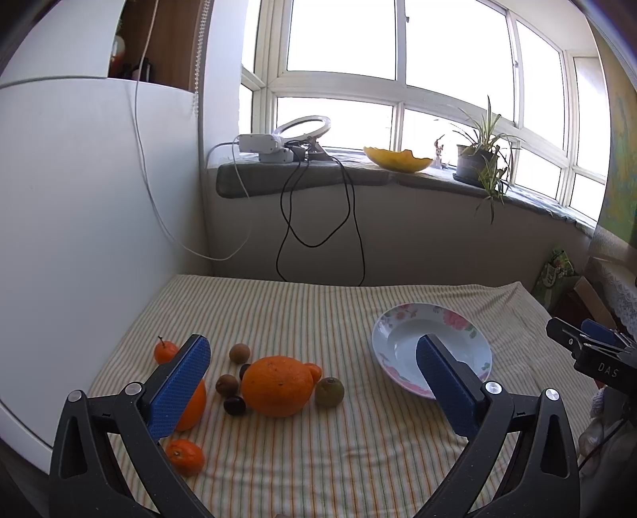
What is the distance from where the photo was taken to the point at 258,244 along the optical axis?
61.1 centimetres

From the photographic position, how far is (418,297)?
42.0 cm

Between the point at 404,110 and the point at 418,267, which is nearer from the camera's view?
the point at 418,267

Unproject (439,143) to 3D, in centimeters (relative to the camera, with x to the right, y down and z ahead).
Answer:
(67.2, -65.4, 106.7)

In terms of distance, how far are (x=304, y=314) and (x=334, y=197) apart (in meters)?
0.303

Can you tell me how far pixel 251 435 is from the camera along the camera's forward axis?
0.200m

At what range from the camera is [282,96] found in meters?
1.047

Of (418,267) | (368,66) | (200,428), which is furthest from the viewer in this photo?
(368,66)

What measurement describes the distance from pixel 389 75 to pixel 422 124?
1.097 feet

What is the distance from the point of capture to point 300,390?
21.3 cm

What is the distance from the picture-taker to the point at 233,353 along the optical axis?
283 millimetres

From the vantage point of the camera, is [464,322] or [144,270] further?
[144,270]

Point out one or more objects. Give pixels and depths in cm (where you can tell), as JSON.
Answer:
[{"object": "white flowered plate", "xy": [398, 338], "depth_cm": 31.9}, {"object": "white panel", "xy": [80, 218]}, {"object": "green-brown fruit", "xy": [329, 392], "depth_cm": 23.2}]

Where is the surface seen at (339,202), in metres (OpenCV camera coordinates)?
(0.059, -0.149, 0.560)

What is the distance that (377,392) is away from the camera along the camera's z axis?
255 mm

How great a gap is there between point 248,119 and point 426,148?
965 mm

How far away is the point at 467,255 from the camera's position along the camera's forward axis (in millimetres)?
621

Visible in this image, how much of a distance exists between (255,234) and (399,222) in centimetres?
36.5
